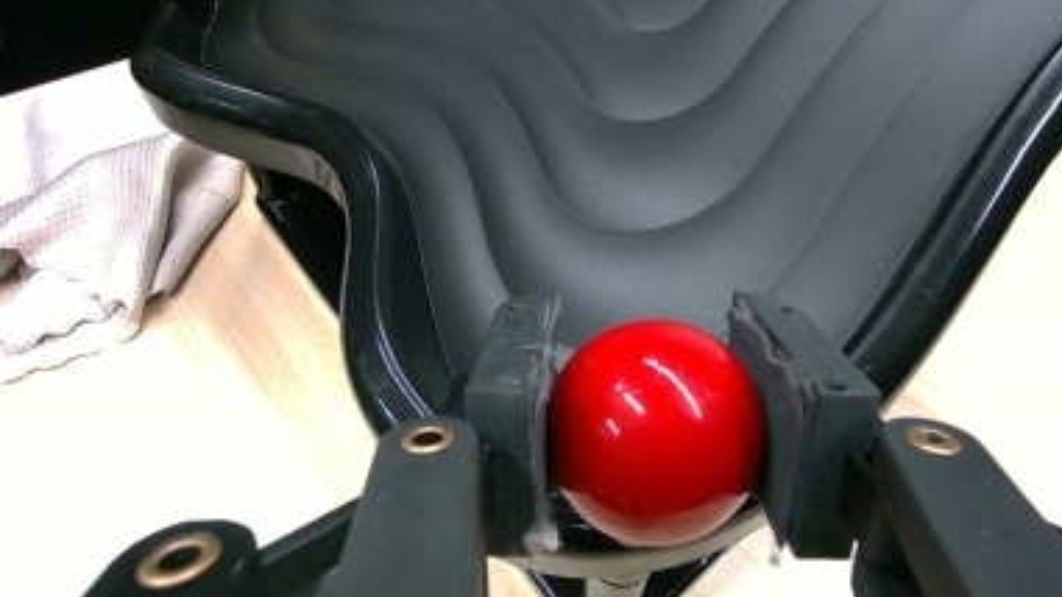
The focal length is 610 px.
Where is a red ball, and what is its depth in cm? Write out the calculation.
Location: (653, 425)
Edge pixels: (656, 322), (656, 545)
Apparent size = 545 - 322 = 223 px
Actual size ≈ 3.0 cm
Distance from the camera = focal length × actual size / apparent size = 610 × 3.0 / 223 = 8.2 cm
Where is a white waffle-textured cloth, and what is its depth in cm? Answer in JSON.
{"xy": [115, 193], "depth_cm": 30.0}
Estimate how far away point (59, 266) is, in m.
0.281
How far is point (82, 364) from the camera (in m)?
0.254
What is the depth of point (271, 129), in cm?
17.3
